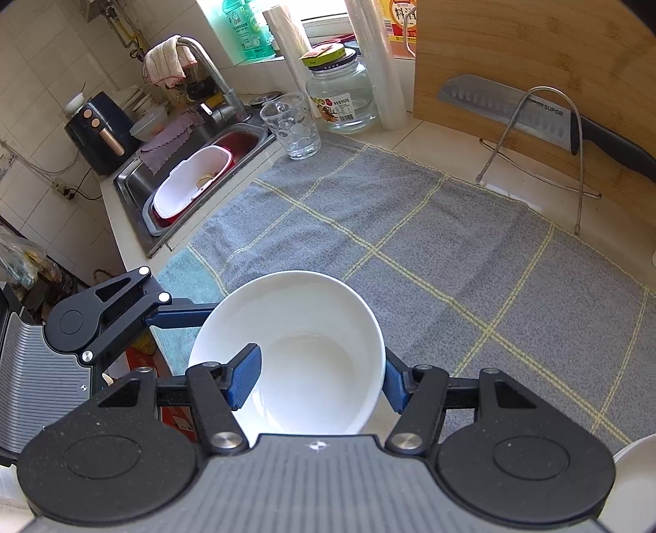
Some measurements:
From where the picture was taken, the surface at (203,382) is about 0.08 m away.
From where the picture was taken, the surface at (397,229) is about 0.34 m away.
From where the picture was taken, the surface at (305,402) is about 0.15 m away.
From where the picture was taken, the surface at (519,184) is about 0.31 m away.
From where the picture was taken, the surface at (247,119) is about 0.67 m away.
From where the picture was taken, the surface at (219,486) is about 0.04 m away.
